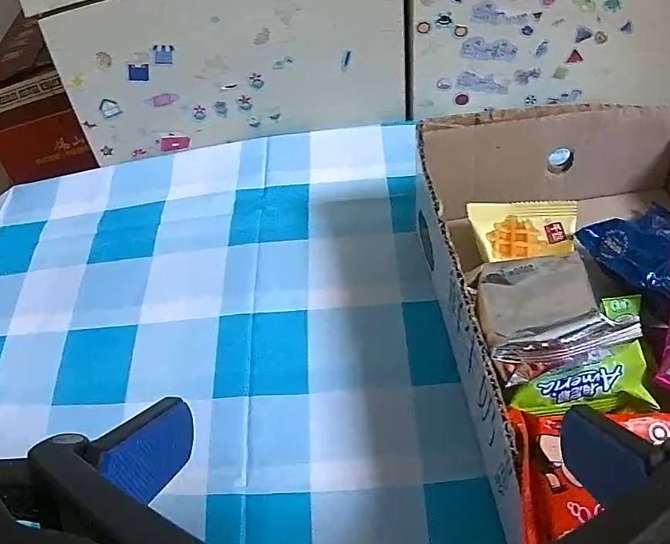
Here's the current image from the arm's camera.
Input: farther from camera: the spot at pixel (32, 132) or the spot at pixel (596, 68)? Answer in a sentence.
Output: The spot at pixel (32, 132) is further away.
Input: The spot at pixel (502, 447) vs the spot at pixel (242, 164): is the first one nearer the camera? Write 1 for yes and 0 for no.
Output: 1
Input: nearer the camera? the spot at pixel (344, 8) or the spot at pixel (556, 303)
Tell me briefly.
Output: the spot at pixel (556, 303)
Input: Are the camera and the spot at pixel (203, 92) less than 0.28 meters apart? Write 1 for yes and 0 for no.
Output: 0
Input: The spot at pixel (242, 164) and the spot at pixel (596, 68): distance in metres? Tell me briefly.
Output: Roughly 0.294 meters.
